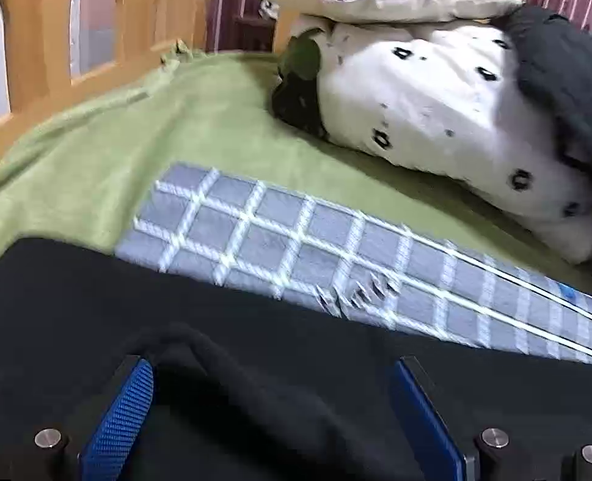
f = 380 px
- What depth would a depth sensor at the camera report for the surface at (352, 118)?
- About 0.427 metres.
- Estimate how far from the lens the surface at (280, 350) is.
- About 0.214 metres.
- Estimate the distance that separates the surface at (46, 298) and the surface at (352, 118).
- About 0.367 metres.
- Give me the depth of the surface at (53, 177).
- About 0.314 metres.
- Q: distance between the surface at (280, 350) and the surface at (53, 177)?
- About 0.282 metres.
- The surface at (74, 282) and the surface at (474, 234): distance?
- About 0.394 metres.
